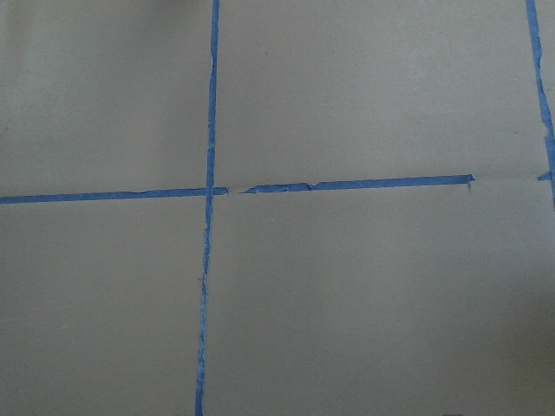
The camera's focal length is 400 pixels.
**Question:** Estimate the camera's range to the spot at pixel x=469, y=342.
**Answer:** 41.5cm.

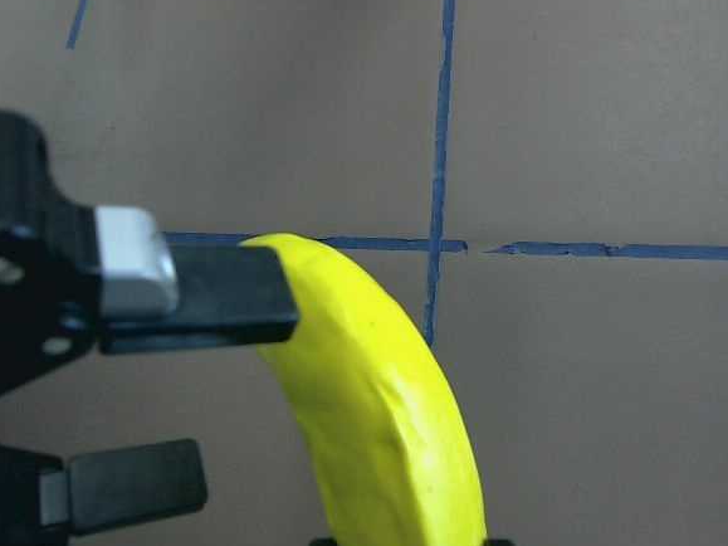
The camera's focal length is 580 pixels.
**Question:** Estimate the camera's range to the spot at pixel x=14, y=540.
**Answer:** 17.0cm.

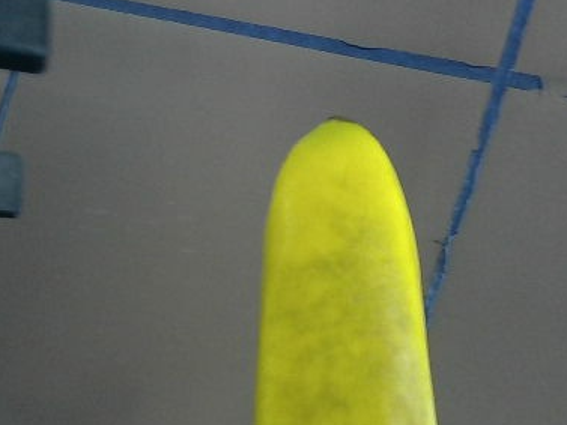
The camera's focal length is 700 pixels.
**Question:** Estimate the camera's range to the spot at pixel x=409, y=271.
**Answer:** 13.6cm.

